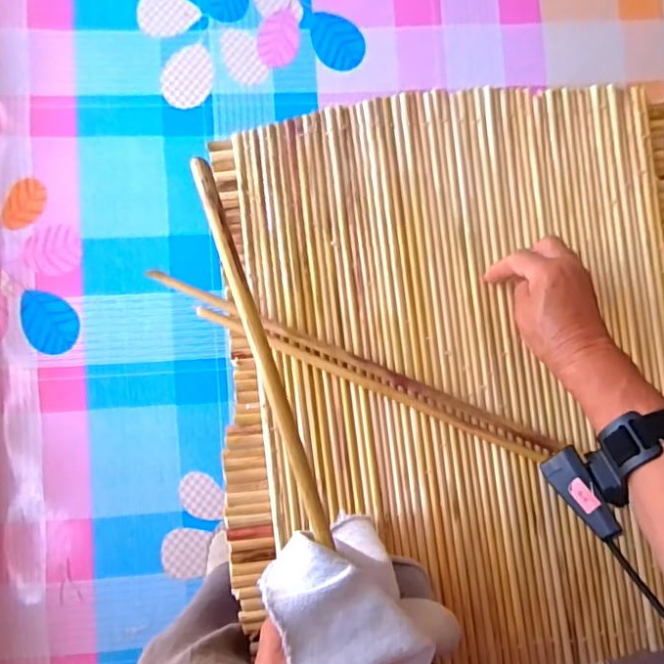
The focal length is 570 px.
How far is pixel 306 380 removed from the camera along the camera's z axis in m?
0.48

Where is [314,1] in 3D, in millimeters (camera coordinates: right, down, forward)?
(-17, -432, 873)

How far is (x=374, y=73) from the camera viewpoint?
858 millimetres

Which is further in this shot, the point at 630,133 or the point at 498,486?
the point at 630,133

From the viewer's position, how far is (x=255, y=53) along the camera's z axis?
0.86 m

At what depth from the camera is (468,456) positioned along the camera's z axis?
46.7cm

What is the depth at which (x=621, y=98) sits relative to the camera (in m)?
0.54

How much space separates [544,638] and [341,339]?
30.5 centimetres

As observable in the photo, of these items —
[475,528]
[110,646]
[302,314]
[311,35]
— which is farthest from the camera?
[311,35]

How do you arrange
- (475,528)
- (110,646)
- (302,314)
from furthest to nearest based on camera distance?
(110,646) > (302,314) > (475,528)

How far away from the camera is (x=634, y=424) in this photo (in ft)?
1.14

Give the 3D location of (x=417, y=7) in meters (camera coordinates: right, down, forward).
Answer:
(0.124, -0.433, 0.876)

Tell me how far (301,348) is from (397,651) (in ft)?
0.88

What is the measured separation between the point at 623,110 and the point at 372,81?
0.40 metres

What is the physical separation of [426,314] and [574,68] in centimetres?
56.1

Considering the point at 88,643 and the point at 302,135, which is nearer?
the point at 302,135

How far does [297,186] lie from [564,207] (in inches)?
9.40

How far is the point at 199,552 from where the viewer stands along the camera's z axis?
2.328 feet

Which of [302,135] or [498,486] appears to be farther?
[302,135]

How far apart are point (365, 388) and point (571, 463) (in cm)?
17.9

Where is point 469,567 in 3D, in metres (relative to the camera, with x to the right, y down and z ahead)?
(0.117, 0.199, 0.439)

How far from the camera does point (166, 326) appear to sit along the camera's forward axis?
0.77 meters

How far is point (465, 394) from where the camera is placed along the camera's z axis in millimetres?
480
